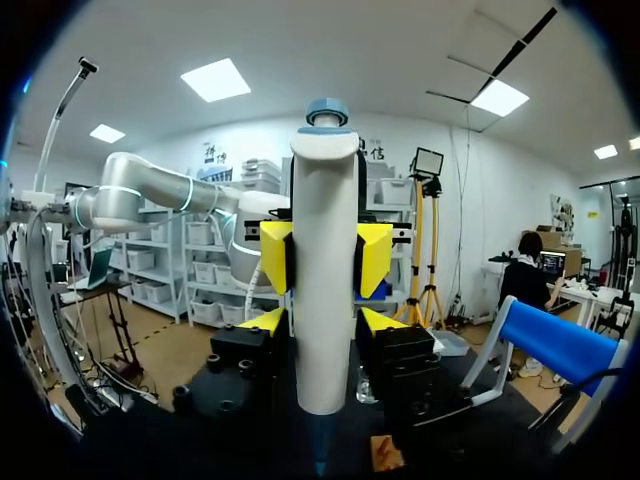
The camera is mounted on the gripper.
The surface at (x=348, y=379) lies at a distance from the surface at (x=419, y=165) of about 5.2 feet.
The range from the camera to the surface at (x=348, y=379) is 1.5 feet.
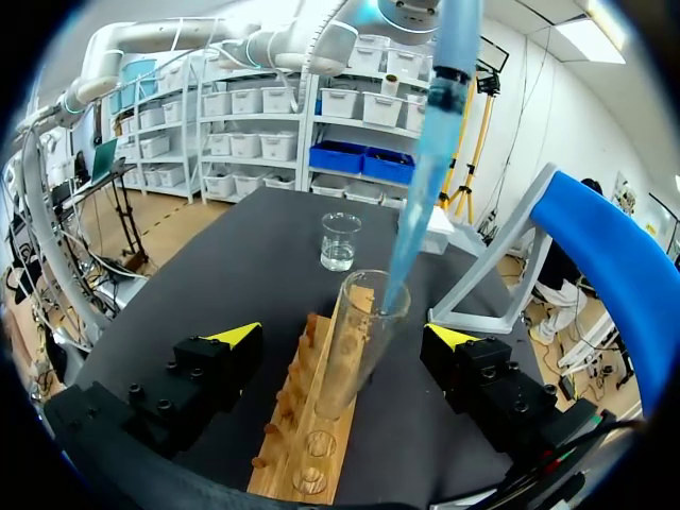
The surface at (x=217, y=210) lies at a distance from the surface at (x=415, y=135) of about 6.5 feet.
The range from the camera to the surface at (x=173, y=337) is 0.7 feet.
